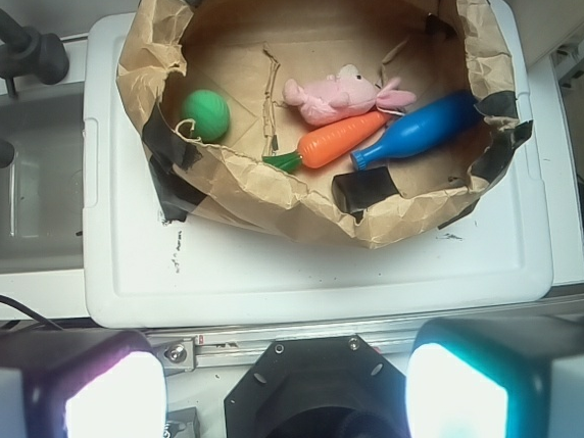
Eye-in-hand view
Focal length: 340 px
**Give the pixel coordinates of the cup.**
I can't find the cup in this picture.

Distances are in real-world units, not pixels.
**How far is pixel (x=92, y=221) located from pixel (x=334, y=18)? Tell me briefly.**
About 28.5 cm apart.

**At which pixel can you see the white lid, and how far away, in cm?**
(x=302, y=268), 28.6 cm

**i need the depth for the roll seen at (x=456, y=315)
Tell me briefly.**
I can't see the roll here.

